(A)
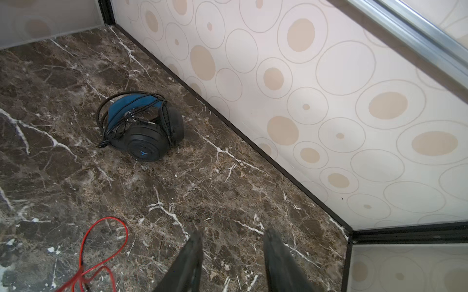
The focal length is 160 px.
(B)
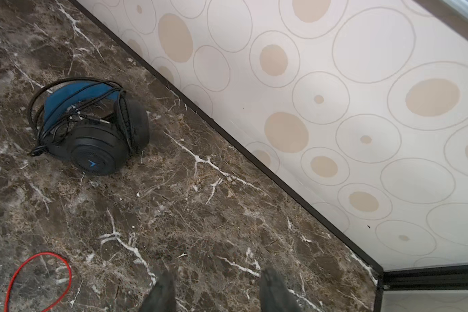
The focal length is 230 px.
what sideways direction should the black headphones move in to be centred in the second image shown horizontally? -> right
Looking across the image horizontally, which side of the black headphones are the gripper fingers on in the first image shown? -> right
